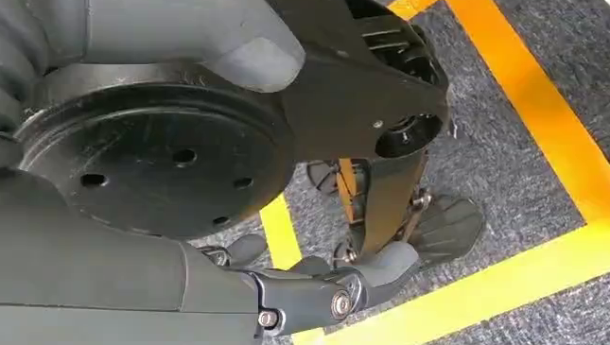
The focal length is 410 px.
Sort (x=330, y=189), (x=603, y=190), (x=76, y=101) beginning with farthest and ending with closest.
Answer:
1. (x=330, y=189)
2. (x=603, y=190)
3. (x=76, y=101)

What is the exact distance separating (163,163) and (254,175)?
3.5cm

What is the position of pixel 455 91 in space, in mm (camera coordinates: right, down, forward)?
(225, -122, 611)

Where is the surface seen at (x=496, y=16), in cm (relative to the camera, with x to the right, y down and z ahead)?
(28.3, -23.1, 60.4)

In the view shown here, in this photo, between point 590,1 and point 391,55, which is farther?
point 590,1

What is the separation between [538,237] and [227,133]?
1.622 feet

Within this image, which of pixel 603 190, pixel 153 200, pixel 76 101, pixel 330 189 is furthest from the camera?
pixel 330 189

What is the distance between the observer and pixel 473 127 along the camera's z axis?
0.582 m

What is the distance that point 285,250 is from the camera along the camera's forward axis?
67.3cm

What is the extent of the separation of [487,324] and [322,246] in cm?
25.6

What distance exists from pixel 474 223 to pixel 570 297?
0.444ft

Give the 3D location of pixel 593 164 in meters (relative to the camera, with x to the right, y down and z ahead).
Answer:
(0.351, -0.009, 0.491)

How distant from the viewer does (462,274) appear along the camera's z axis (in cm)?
53.2

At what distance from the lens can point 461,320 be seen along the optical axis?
20.31 inches

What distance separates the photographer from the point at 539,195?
0.514 m

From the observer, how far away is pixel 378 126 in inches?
9.11

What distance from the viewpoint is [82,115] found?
114mm

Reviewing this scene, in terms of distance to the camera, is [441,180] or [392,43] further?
[441,180]

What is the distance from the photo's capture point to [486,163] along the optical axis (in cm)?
55.9

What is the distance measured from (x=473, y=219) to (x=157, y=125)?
50.5cm

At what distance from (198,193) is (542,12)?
60.9 cm

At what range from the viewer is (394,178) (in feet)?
1.046
